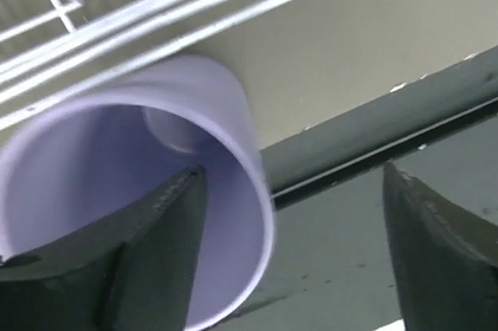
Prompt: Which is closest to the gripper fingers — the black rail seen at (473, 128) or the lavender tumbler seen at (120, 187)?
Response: The lavender tumbler

